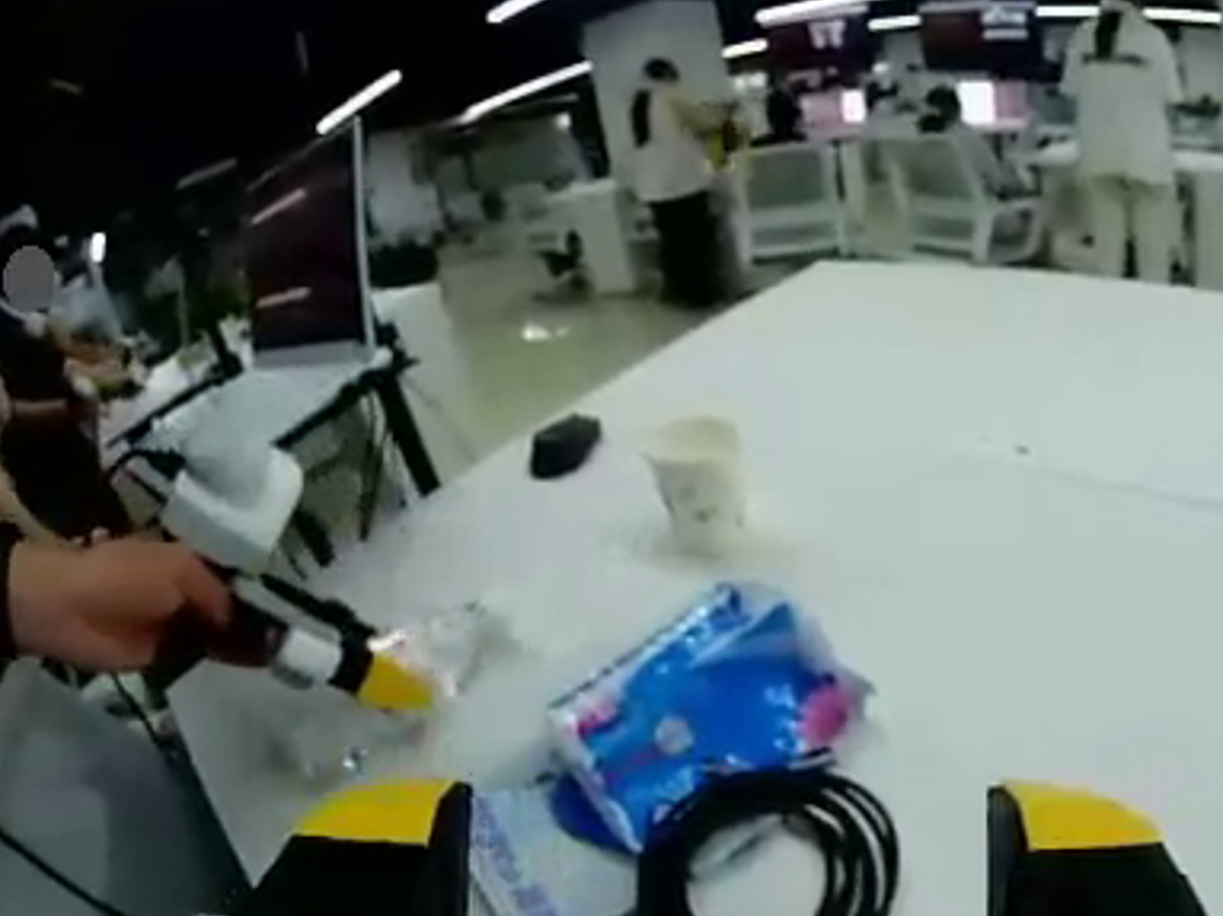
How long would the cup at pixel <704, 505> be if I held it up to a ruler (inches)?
Around 3.9 in long.
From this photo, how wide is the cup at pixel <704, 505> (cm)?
Looks like 5.7 cm.
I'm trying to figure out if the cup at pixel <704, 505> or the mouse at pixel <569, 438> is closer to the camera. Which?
That would be the cup.
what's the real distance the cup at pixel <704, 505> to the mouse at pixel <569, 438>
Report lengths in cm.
23.1 cm or so.
